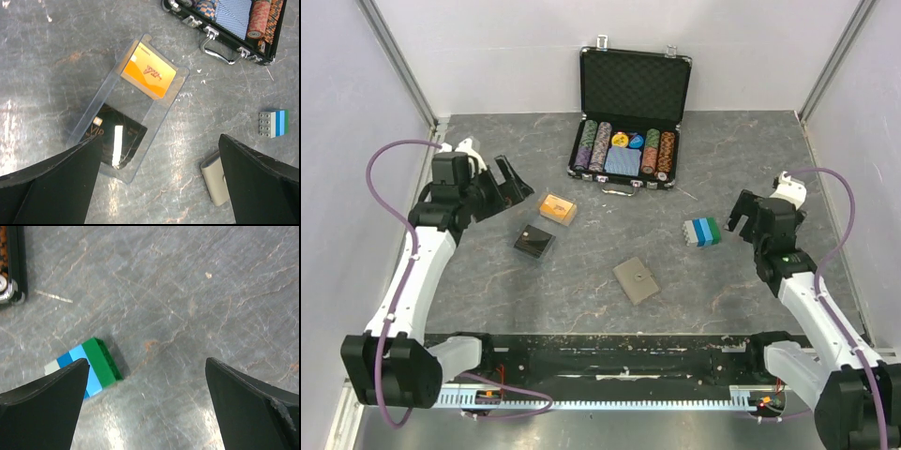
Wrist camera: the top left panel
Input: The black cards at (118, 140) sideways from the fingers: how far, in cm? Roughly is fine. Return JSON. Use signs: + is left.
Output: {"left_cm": 6}
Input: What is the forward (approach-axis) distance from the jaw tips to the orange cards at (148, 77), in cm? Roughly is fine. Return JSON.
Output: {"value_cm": 17}
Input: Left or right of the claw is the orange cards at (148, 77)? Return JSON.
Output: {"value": "left"}
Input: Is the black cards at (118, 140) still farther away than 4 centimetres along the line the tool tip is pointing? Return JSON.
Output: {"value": true}
